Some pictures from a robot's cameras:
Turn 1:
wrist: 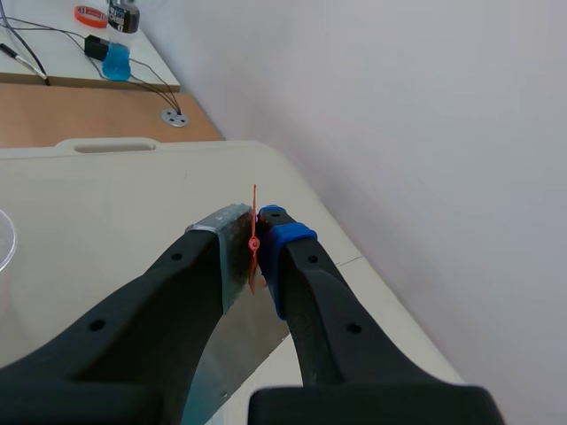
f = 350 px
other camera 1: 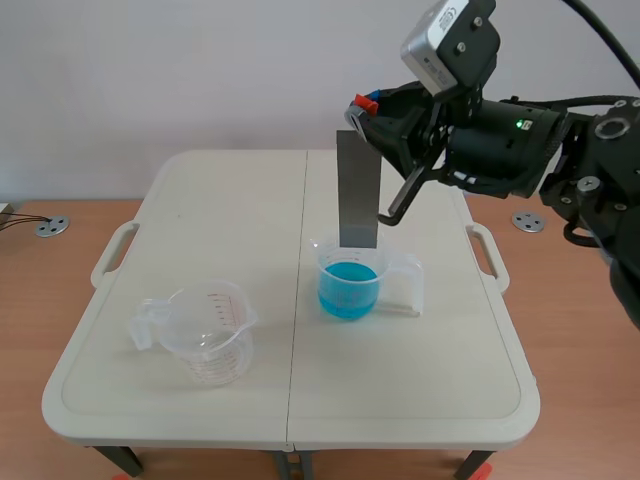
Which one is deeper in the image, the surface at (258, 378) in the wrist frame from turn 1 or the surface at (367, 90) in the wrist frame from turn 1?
surface at (367, 90) in the wrist frame from turn 1
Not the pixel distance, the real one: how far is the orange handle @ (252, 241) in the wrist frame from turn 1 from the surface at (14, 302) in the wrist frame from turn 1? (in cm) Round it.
28
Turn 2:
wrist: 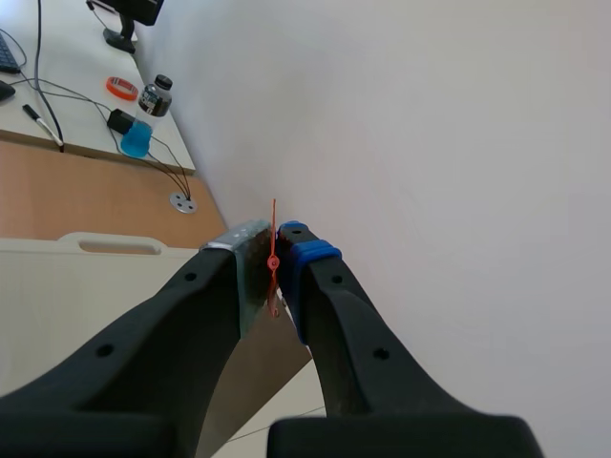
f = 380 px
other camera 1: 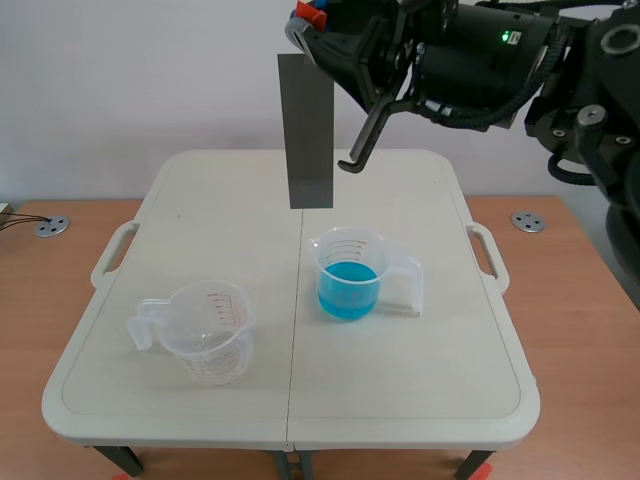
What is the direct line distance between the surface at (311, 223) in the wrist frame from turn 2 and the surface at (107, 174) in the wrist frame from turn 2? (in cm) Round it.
50
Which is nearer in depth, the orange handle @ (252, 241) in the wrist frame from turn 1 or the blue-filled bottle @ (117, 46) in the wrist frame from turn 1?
orange handle
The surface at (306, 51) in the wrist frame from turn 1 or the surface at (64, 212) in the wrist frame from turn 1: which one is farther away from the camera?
surface at (306, 51) in the wrist frame from turn 1
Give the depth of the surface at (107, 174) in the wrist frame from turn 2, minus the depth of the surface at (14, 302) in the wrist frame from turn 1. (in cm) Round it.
59
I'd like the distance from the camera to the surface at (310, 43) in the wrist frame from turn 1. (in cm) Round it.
67
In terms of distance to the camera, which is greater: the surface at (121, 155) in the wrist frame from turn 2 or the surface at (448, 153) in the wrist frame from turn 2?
surface at (121, 155) in the wrist frame from turn 2
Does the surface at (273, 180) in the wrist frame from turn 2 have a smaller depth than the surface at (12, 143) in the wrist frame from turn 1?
No
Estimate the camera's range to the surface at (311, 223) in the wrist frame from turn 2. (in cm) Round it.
79
